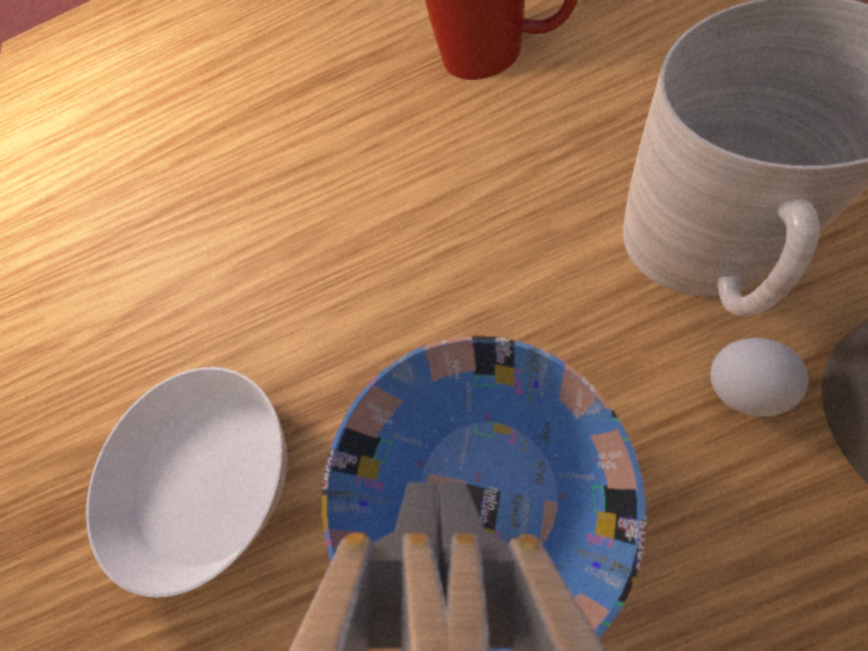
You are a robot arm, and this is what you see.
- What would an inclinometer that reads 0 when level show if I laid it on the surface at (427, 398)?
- around 65 degrees
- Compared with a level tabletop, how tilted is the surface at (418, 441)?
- around 60 degrees
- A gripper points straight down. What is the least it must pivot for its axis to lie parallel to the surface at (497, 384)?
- around 25 degrees
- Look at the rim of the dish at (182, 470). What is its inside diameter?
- around 5 inches
